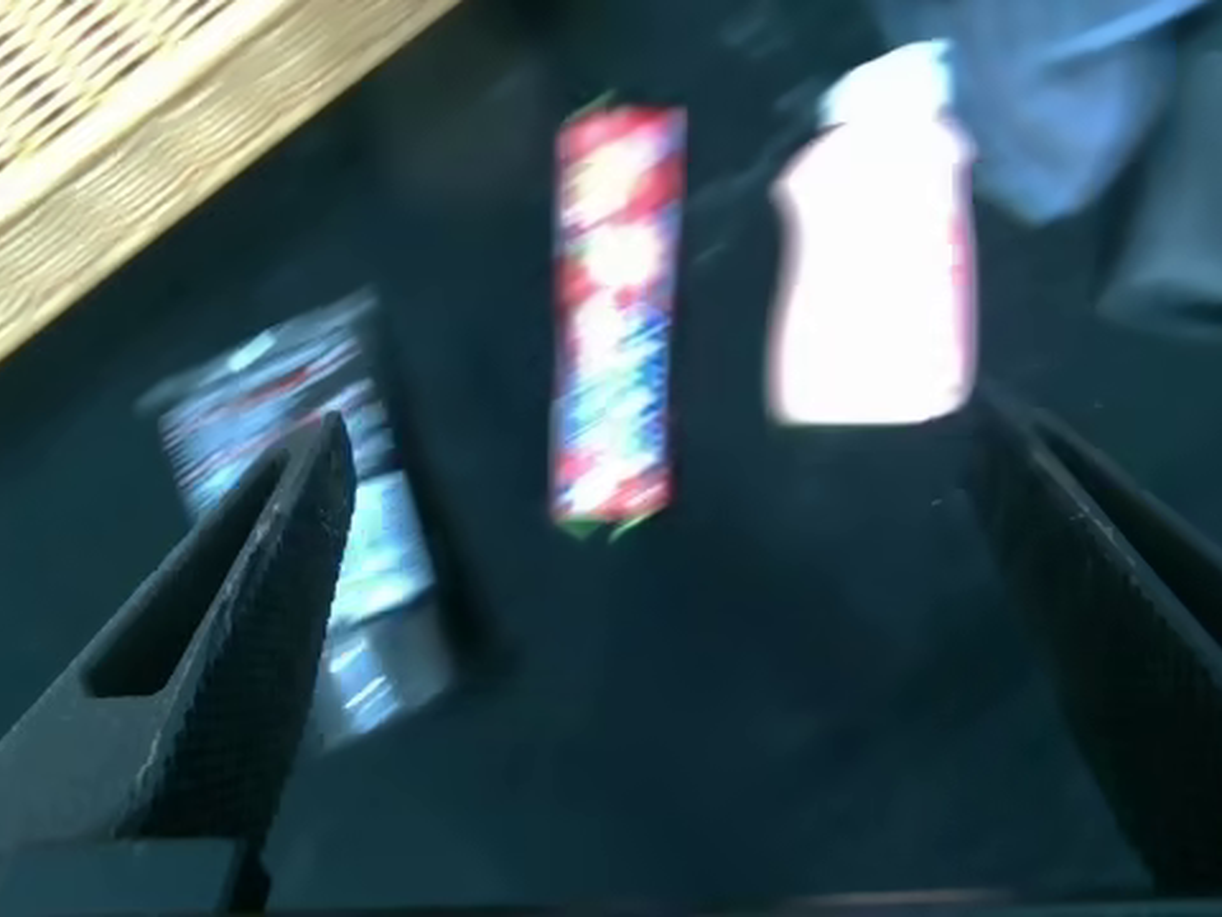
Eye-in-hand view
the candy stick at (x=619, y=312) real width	36 millimetres
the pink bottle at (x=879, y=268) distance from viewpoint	254 millimetres
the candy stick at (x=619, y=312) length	134 millimetres
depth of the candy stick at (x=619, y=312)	260 millimetres
